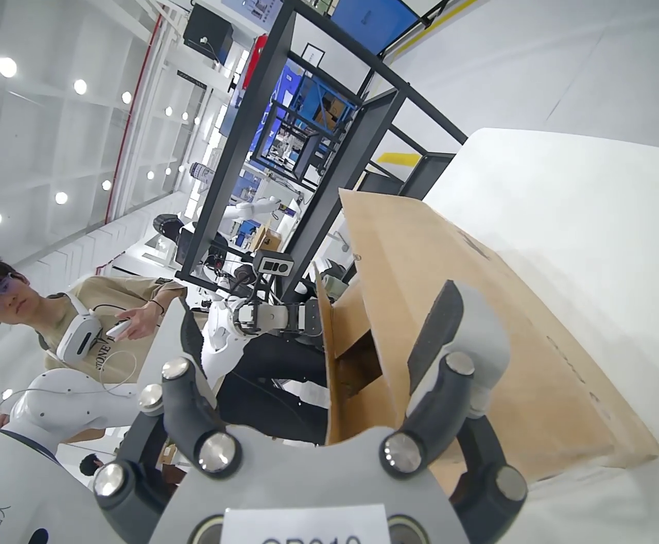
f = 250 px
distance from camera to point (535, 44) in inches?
Around 47.2 inches.

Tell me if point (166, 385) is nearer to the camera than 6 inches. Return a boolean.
True

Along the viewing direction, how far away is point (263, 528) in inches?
Around 1.8 inches.

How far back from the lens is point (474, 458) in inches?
Around 2.7 inches.

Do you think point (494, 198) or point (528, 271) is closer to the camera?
Point (528, 271).

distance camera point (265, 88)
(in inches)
Around 26.3 inches.

